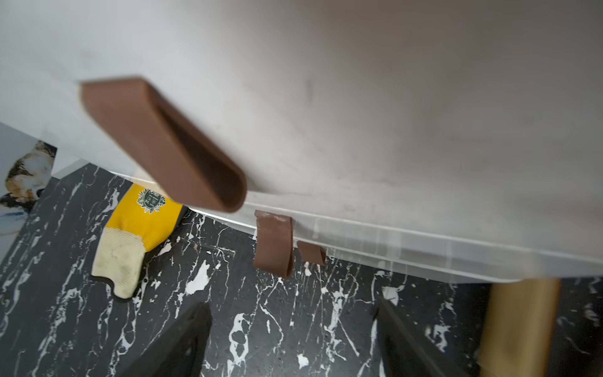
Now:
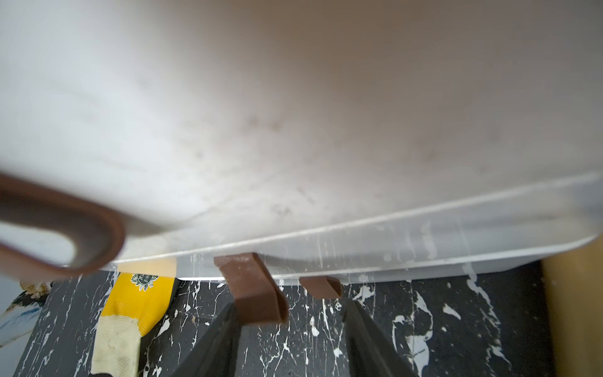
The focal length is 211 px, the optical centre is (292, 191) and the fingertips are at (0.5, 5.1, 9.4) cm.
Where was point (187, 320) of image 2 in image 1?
[189, 247]
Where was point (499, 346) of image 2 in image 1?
[442, 326]
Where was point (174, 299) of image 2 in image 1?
[177, 227]
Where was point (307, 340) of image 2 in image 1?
[299, 277]
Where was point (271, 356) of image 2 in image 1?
[266, 285]
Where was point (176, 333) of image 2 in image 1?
[177, 255]
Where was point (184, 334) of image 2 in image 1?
[185, 257]
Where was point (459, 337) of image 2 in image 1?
[414, 312]
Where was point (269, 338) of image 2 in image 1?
[266, 271]
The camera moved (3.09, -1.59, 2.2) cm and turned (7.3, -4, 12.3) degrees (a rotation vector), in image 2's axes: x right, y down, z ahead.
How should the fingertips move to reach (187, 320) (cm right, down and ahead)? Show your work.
In image 1: (189, 247)
Lens distortion: small
Without the rotation = (189, 247) rotated by (-7.3, 4, -12.3) degrees = (219, 295)
Parallax in x = 219 − 187 = 32 px
Pixels from centre = 219 − 292 = -73 px
Depth = (focal length × move right − pixels from centre × move ahead) / parallax = (211 × 3.09 − (-73) × 2.2) / 32 = (651.99 − (-160.6)) / 32 = 812.59 / 32 = 25.4 cm
Right of the camera ≈ -12.7 cm
Down from the camera ≈ 14.5 cm
From the fingertips = (right, down, depth) − fingertips = (-12.7, 14.5, 25.4) − (0.5, 5.1, 9.4) = (-13.2, 9.4, 16.0) cm
Between the fingers? no
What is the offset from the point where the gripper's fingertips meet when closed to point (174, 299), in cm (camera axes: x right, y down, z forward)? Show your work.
In image 1: (177, 227)
Lens distortion: small
Without the rotation = (177, 227) rotated by (-7.3, 4, -12.3) degrees = (205, 276)
Parallax in x = 205 − 174 = 31 px
Pixels from centre = 205 − 292 = -87 px
Depth = (focal length × move right − pixels from centre × move ahead) / parallax = (211 × 3.09 − (-87) × 2.2) / 31 = (651.99 − (-191.4)) / 31 = 843.39 / 31 = 27.2 cm
Right of the camera ≈ -15.3 cm
Down from the camera ≈ 13.0 cm
From the fingertips = (right, down, depth) − fingertips = (-15.3, 13.0, 27.2) − (0.5, 5.1, 9.4) = (-15.8, 7.9, 17.8) cm
Between the fingers? no
